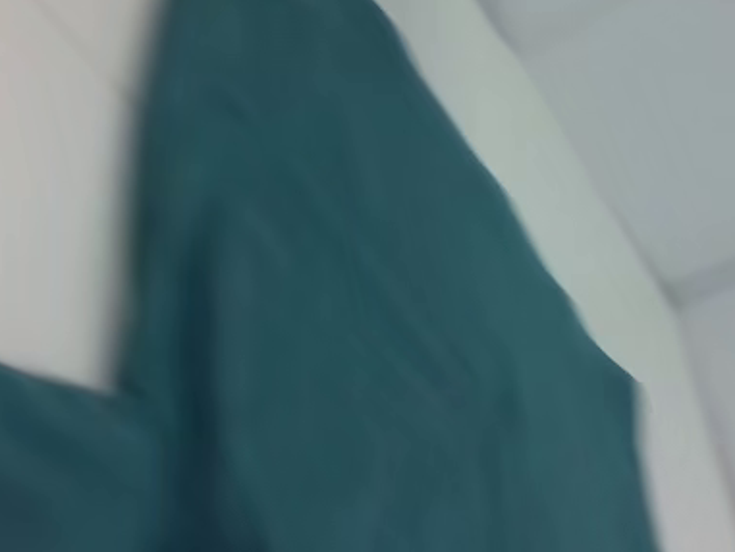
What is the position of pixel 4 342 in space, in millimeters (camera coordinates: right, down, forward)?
(-90, 17, 289)

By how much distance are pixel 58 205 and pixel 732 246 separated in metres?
1.01

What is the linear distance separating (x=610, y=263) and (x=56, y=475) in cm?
84.8

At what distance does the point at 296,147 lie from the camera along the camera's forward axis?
50.9 centimetres

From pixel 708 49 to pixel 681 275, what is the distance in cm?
28.1

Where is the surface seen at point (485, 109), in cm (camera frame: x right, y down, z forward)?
(8.7, -12.4, 87.7)

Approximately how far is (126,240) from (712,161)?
899 millimetres

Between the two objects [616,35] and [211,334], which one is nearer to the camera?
[211,334]

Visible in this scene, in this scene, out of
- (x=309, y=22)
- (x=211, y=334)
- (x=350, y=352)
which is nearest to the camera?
(x=211, y=334)

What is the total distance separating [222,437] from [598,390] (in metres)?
0.50

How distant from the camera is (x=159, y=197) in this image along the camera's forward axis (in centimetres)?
38.6

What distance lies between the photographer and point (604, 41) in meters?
1.05

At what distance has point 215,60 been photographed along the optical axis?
0.47 m

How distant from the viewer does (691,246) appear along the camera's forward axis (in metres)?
1.23

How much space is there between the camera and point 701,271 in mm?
1254

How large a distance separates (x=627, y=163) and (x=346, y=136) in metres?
0.64

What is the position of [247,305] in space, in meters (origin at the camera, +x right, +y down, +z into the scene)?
(-0.041, 0.010, 0.404)

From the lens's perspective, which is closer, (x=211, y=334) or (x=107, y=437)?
(x=107, y=437)

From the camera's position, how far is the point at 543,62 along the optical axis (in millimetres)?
1065

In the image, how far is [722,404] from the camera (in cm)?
117.2

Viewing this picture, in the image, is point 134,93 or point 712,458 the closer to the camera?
point 134,93

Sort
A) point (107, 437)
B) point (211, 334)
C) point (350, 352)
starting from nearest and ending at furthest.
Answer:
point (107, 437)
point (211, 334)
point (350, 352)

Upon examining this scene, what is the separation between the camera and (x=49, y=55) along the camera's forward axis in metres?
0.36
